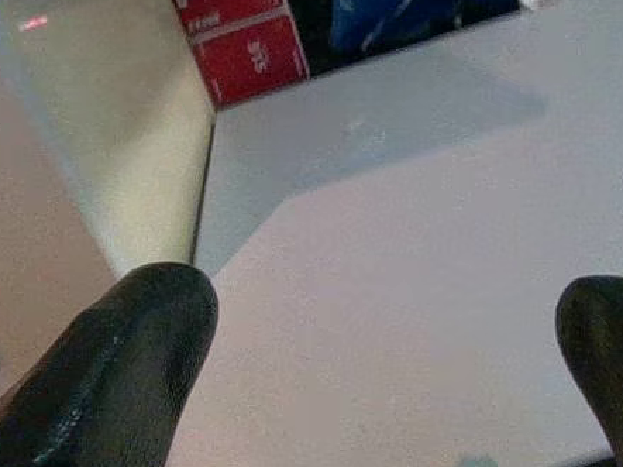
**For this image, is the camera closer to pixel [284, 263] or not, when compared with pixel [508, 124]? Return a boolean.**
true

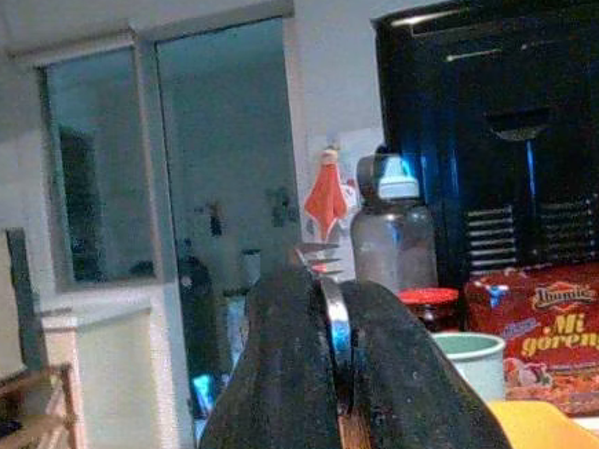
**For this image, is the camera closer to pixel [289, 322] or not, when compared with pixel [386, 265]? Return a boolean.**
true

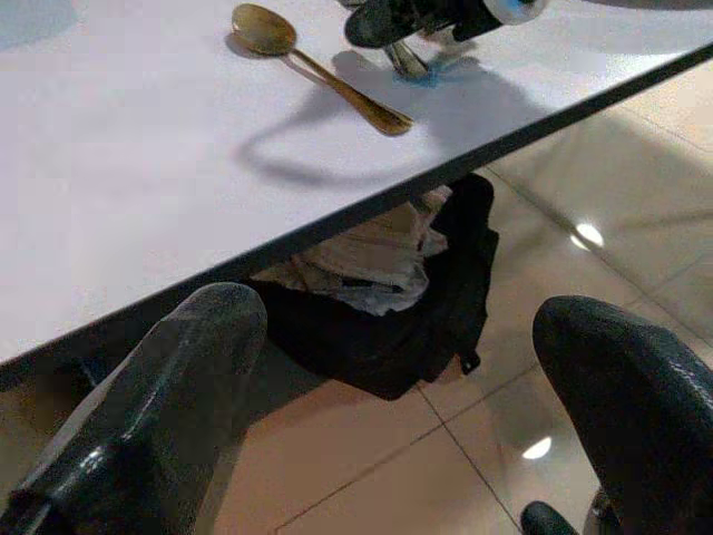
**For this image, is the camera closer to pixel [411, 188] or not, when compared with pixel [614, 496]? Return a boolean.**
false

